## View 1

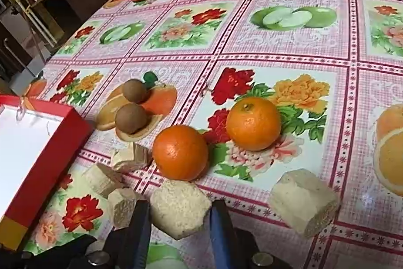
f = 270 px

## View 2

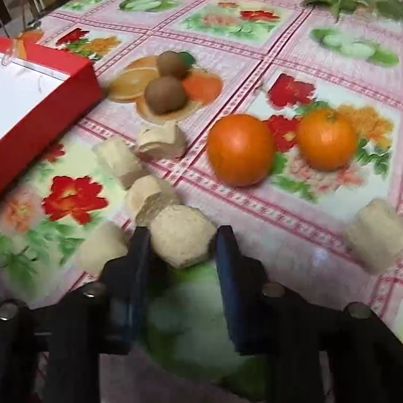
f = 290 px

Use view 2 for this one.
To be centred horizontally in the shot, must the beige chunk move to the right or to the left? Left.
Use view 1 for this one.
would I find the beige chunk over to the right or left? Right.
